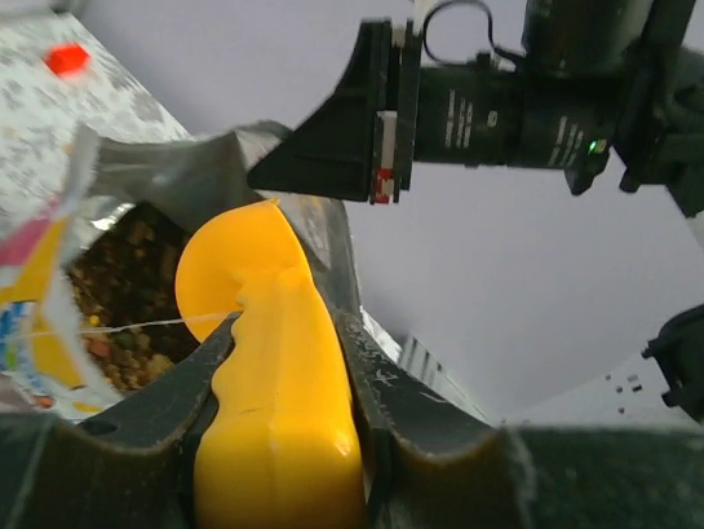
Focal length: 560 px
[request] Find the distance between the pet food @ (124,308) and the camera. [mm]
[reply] 376
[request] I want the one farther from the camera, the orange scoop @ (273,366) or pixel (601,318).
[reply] pixel (601,318)
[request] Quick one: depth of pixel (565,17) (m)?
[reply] 0.271
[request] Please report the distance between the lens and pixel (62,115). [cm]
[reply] 64.1
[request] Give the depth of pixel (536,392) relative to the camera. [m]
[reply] 0.930
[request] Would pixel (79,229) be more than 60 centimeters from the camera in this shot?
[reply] No
